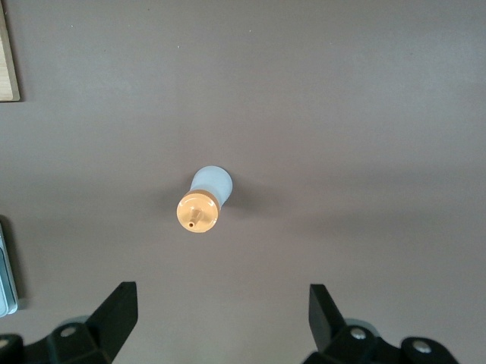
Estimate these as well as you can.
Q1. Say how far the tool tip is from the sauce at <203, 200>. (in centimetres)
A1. 21.2 cm

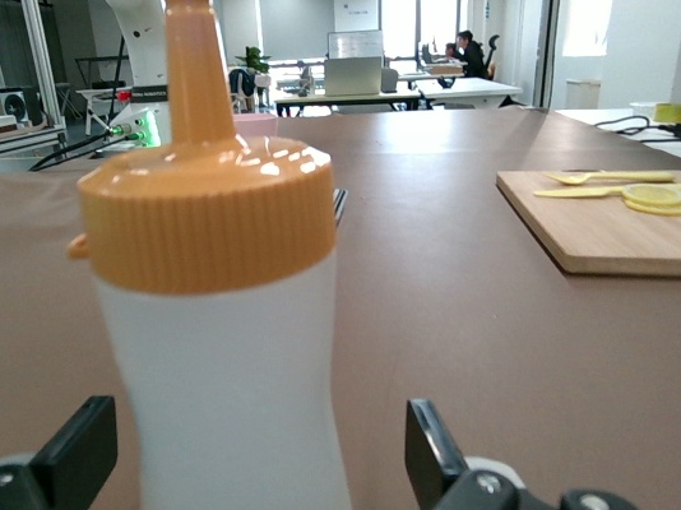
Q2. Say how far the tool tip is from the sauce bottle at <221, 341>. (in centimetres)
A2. 7.7 cm

